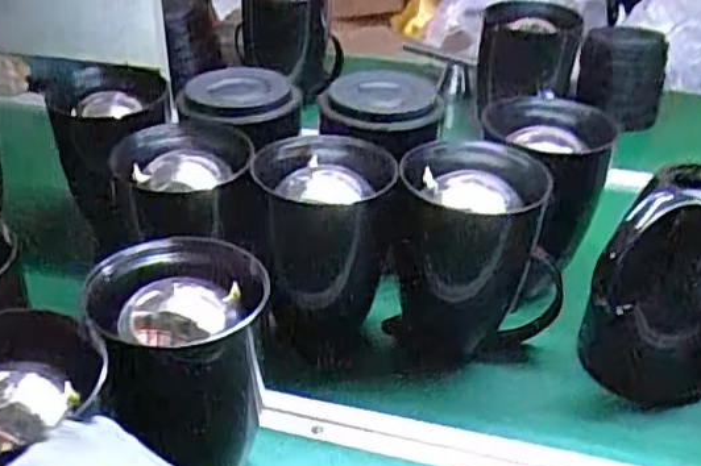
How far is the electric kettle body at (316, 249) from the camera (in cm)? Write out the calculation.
Edge pixels: (338, 135), (310, 363)
Actual size: about 22.8 cm
Size in pixels = sqrt((338 - 310)^2 + (363 - 135)^2) = 230 px
Focal length: about 770 px
Distance = focal length * actual size / size in pixels = 770 * 22.8 / 230 = 76.3 cm
